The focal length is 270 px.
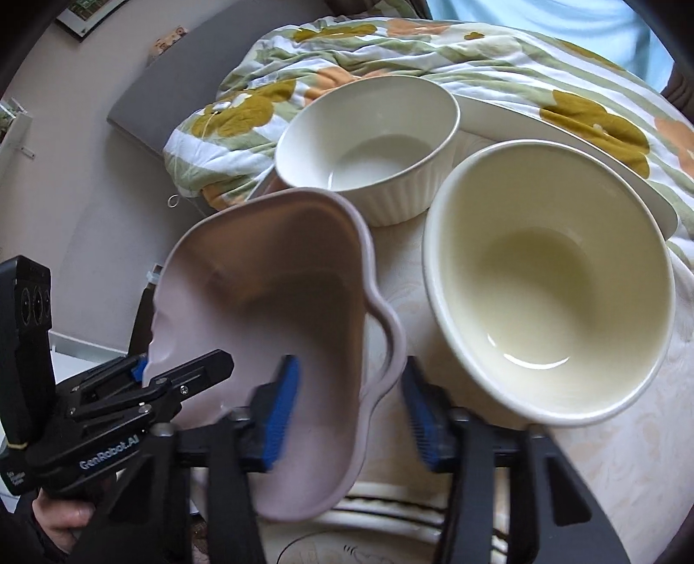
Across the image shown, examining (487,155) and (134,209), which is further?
(134,209)

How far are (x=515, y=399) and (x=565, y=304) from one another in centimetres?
8.1

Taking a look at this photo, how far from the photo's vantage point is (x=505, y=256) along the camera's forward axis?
4.60 inches

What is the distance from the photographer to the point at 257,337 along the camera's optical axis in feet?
0.572

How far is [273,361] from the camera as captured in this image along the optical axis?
0.165 meters

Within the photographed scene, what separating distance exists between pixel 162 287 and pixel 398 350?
6.21 inches

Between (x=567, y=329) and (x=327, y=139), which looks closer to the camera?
(x=567, y=329)

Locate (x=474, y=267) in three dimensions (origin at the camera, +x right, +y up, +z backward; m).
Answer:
(0.058, 0.013, -0.112)

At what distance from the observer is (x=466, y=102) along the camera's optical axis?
13.1cm

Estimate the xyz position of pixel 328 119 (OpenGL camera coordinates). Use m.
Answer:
(-0.014, 0.125, -0.157)

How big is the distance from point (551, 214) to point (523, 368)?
7.7cm

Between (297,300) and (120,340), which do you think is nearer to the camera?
(297,300)

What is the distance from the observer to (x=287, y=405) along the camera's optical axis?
0.305 ft

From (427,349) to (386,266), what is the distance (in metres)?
0.055

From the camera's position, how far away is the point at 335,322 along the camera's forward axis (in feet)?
0.508

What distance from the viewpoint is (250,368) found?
0.170 metres

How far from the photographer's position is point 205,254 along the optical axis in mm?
155

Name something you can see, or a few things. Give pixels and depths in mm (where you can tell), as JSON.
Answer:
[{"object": "white oval platter", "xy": [585, 147]}, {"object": "table", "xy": [607, 468]}, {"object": "white ribbed bowl", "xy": [369, 147], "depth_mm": 184}, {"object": "patterned plate", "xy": [382, 521], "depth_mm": 108}, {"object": "cream round bowl", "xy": [551, 286], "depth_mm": 110}]
